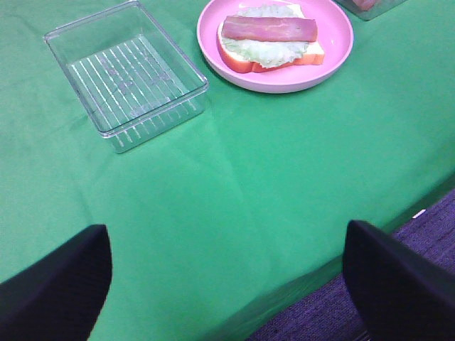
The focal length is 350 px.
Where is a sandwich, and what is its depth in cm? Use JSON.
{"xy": [264, 38], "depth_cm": 46.9}
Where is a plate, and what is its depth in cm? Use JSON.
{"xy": [335, 35], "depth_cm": 49.5}
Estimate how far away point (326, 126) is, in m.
0.431
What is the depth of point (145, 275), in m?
0.338
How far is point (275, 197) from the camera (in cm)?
38.1
